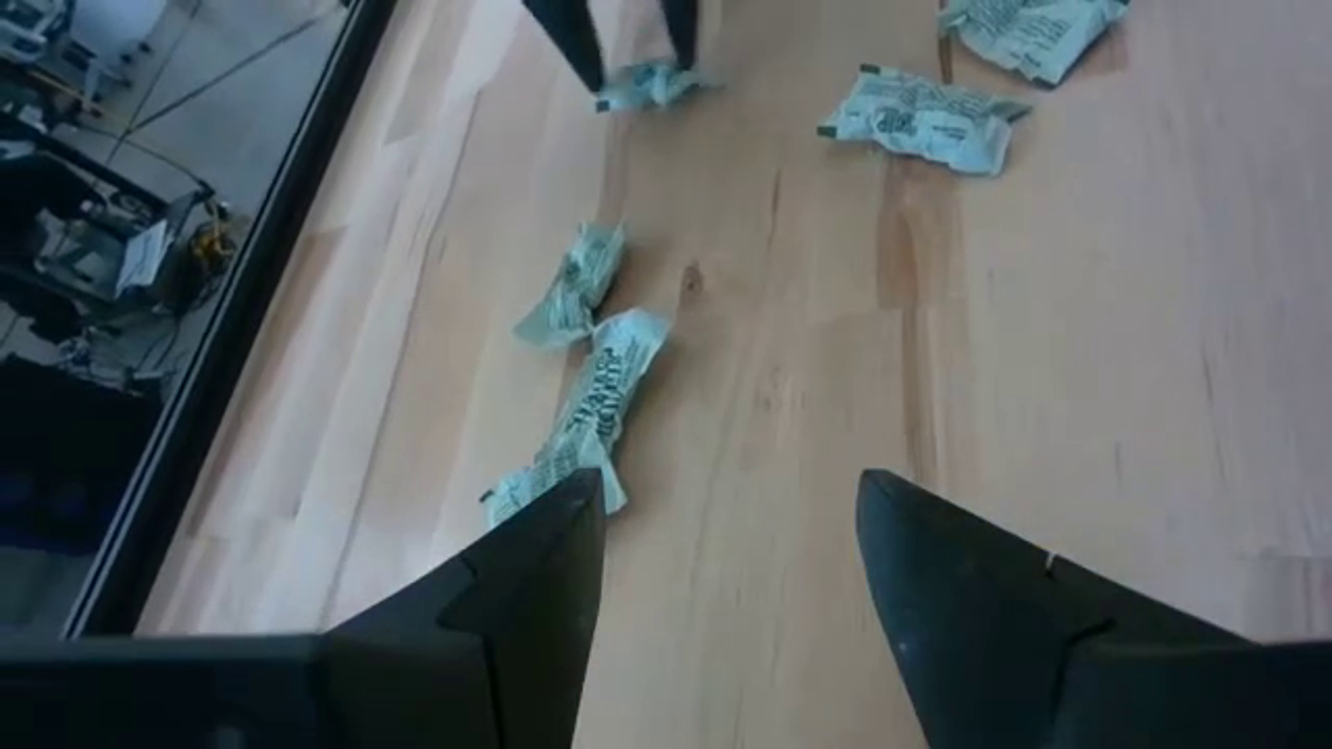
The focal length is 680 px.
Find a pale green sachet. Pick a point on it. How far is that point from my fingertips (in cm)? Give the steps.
Where the fingertips would meet: at (734, 498), depth ≈ 11.0 cm
Pale green sachet: at (931, 121), depth ≈ 19.0 cm
Forward = object depth - fingertip depth = 19.0 - 11.0 = 8.0 cm
Right of the fingertips ≈ 6.4 cm
Down from the fingertips ≈ -9.3 cm
Total distance = sqrt(forward^2 + right^2 + down^2) = sqrt(8.0^2 + 6.4^2 + (-9.3)^2) = 13.8 cm
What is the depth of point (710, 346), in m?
0.208
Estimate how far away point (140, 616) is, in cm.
30.9
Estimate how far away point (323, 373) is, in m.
0.315
